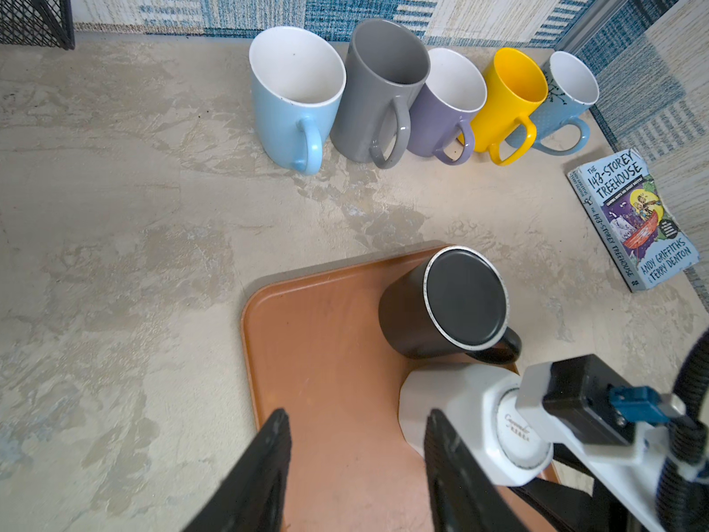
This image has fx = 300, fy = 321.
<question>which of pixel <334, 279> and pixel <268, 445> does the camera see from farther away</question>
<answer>Pixel <334, 279></answer>
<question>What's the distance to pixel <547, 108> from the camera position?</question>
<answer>~380 millimetres</answer>
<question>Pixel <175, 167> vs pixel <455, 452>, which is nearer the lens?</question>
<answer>Pixel <455, 452></answer>
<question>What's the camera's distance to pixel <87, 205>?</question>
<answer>~274 millimetres</answer>
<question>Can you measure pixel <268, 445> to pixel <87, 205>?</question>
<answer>~312 millimetres</answer>
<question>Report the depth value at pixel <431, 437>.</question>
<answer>~81 millimetres</answer>
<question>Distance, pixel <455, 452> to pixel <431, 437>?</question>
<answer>~13 millimetres</answer>
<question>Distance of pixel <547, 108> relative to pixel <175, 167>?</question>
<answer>~454 millimetres</answer>
